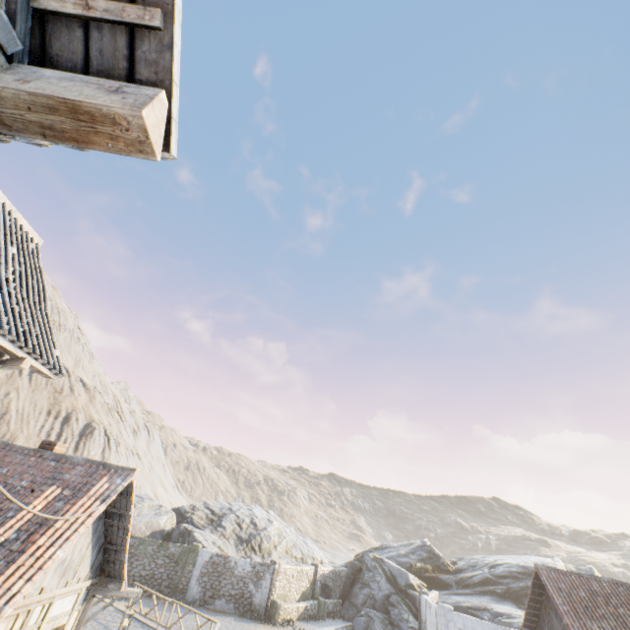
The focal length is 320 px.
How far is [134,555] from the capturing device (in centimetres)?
2255

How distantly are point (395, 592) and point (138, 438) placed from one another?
7146 centimetres

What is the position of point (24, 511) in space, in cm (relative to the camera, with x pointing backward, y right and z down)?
(-741, -684, 462)

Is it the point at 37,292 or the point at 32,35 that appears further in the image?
the point at 37,292

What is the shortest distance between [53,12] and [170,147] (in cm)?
89

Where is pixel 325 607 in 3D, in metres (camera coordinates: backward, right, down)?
(-25.78, 0.85, 23.97)

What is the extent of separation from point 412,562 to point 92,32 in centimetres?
4098

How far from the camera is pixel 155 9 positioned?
1.63 m

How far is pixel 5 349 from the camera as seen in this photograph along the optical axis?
4887mm

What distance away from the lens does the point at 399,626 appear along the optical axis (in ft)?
75.9

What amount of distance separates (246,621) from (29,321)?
24.5m

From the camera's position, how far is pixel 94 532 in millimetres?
9148

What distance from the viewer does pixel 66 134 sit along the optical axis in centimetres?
164

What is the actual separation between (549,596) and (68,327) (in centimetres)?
9519

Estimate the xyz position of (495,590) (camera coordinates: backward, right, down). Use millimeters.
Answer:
(-27797, 15940, 24279)

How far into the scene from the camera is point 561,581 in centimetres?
1546

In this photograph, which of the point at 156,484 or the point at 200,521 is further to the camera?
the point at 156,484

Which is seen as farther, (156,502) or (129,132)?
(156,502)

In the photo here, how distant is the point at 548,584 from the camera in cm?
1527

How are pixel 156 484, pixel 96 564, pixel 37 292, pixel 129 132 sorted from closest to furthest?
pixel 129 132 < pixel 37 292 < pixel 96 564 < pixel 156 484

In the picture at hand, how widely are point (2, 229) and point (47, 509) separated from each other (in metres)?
6.53

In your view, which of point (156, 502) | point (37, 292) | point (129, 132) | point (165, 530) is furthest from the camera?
point (156, 502)

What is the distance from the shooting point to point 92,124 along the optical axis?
1.57 meters
